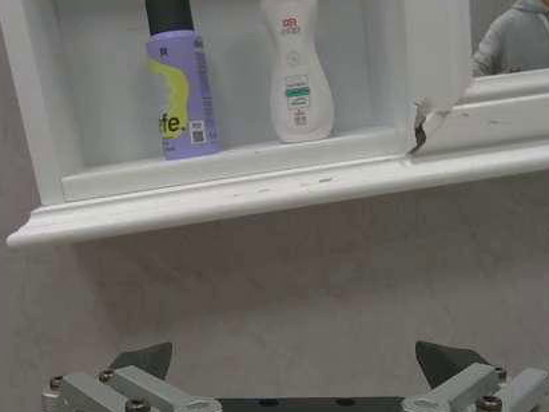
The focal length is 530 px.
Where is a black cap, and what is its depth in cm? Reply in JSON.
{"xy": [168, 11], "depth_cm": 39.4}
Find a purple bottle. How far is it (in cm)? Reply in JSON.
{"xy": [175, 47], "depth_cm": 39.4}
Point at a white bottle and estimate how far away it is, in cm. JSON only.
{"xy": [302, 103], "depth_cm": 39.2}
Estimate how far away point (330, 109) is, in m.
0.402
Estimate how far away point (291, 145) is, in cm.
38.8
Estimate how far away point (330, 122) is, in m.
0.404
